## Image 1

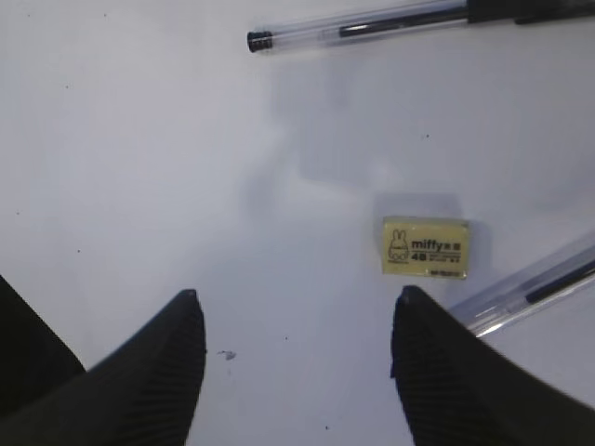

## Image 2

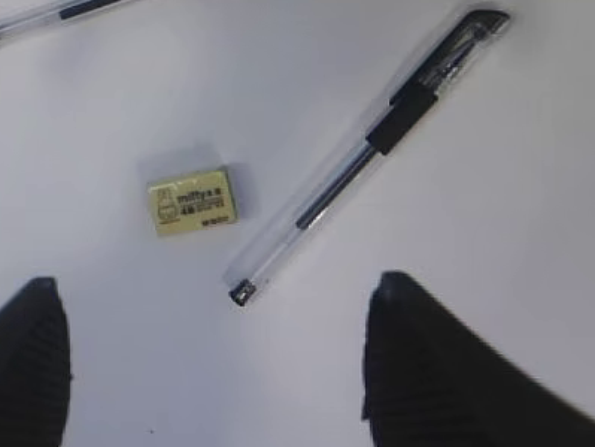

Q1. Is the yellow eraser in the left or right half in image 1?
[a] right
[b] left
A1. a

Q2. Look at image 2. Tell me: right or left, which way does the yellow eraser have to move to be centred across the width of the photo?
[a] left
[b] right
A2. b

